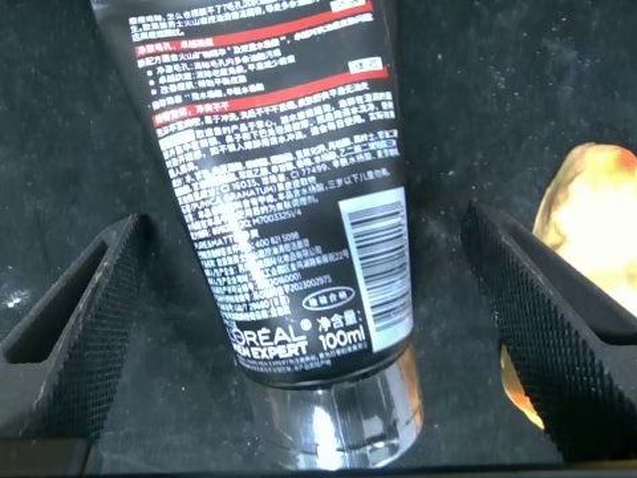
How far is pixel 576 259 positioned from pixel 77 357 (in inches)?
5.53

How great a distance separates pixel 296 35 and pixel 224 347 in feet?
0.318

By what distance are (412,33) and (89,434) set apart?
126 mm

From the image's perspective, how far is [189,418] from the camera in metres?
0.147

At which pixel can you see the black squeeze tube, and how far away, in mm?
[278, 199], 99 mm

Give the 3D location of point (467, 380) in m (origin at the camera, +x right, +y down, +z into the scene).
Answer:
(0.057, 0.055, 0.174)

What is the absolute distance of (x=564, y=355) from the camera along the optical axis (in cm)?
8.5

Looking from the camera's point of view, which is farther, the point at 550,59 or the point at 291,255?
the point at 550,59

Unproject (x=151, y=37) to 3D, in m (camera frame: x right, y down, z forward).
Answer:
(-0.040, -0.048, 0.097)

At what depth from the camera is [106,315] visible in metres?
0.089

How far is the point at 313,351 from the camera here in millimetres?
99

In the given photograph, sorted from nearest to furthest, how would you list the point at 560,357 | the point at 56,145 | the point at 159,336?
the point at 560,357, the point at 56,145, the point at 159,336

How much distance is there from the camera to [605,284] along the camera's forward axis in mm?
136

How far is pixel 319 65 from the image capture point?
10.3cm

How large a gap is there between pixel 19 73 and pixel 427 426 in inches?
7.25

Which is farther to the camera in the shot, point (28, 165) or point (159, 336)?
point (159, 336)

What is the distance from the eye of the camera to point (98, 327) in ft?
0.280

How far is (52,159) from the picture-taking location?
0.352ft
